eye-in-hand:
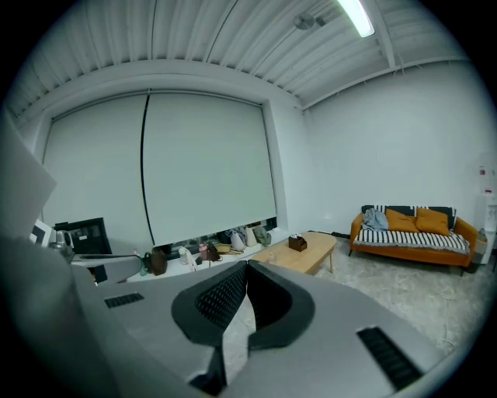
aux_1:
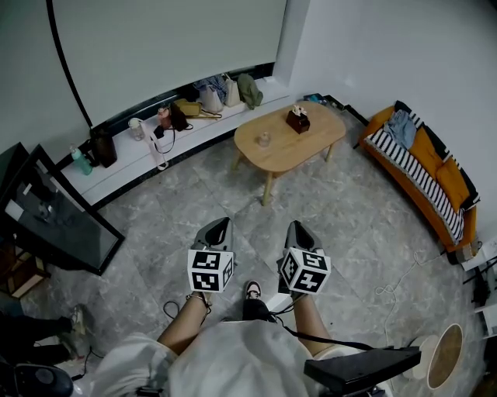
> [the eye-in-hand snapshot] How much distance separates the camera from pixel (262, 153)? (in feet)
5.8 feet, roughly.
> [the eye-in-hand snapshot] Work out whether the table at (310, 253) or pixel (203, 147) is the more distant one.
Probably pixel (203, 147).
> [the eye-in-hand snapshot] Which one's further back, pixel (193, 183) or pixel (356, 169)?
Farther: pixel (356, 169)
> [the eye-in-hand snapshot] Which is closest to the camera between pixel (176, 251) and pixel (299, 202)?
The closer one is pixel (176, 251).
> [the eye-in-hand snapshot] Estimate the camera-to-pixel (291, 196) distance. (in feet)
Depth: 5.8 feet.
